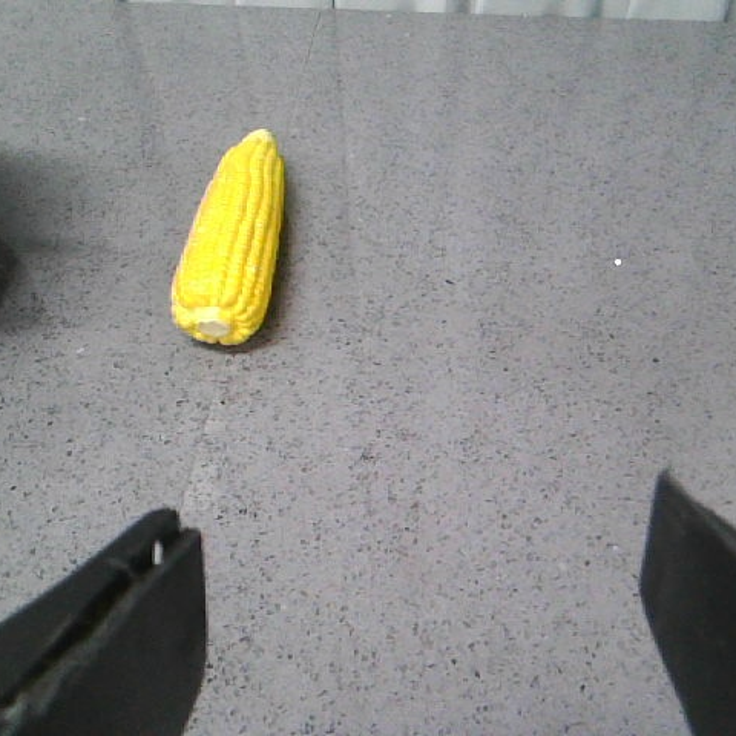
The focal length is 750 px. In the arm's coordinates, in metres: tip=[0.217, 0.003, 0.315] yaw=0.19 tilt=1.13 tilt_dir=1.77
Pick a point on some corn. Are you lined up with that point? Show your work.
Corn: pixel (223, 276)
Spot straight below the gripper: below the picture
Offset right in the picture ~ -0.102 m
Offset up in the picture ~ 0.243 m
Picture right, in the arm's axes = (cos(yaw), sin(yaw)) = (cos(0.19), sin(0.19)) = (0.982, 0.189)
Picture up, in the arm's axes = (-sin(yaw), cos(yaw)) = (-0.189, 0.982)
Move = offset right * picture right + offset up * picture up = -0.102 * (0.982, 0.189) + 0.243 * (-0.189, 0.982) = (-0.146, 0.219) m
Target = tip + move = (0.217, 0.003) + (-0.146, 0.219) = (0.071, 0.222) m
Length of the move = sqrt((-0.146)**2 + 0.219**2) = 0.263 m
Lined up (within 0.02 m)? 0.263 >= 0.02, so no
